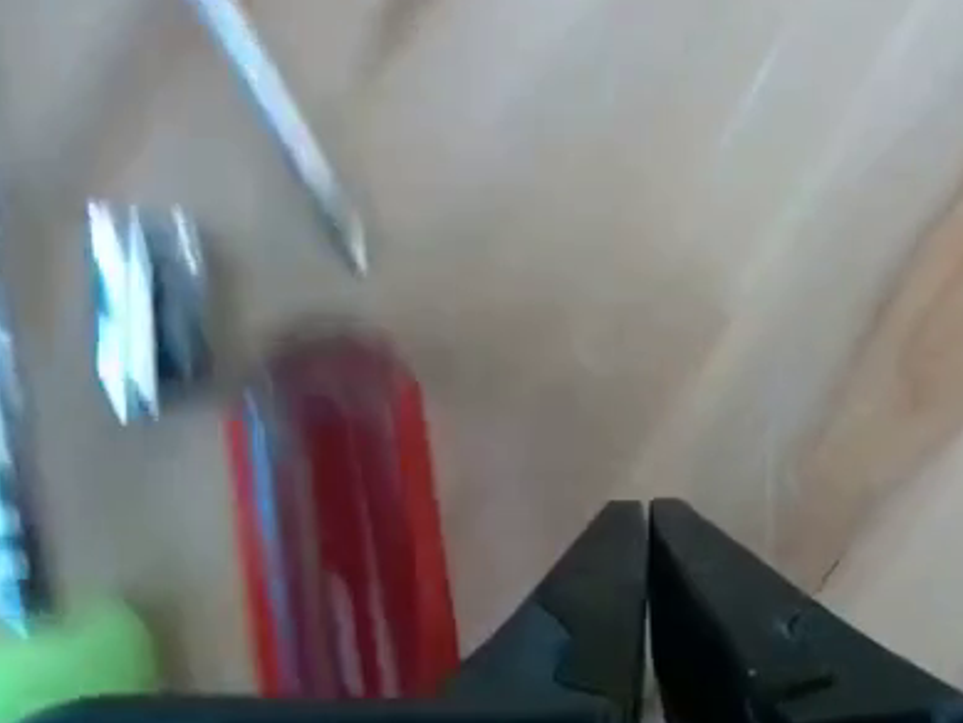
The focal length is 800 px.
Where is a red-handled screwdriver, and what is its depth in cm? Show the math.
Location: (340, 528)
Edge pixels: (235, 532), (437, 506)
Span in the image = sqrt((437 - 235)^2 + (532 - 506)^2) = 204 px
Real span: about 2.6 cm
Depth = focal length * real span / span in the image = 800 * 2.6 / 204 = 10.2 cm
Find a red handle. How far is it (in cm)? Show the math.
Location: (431, 595)
Edge pixels: (238, 534), (437, 506)
Span in the image = sqrt((437 - 238)^2 + (534 - 506)^2) = 201 px
Real span: about 2.6 cm
Depth = focal length * real span / span in the image = 800 * 2.6 / 201 = 10.3 cm
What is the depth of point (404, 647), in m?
0.104
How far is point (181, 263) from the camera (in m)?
0.102
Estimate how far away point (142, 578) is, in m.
0.106
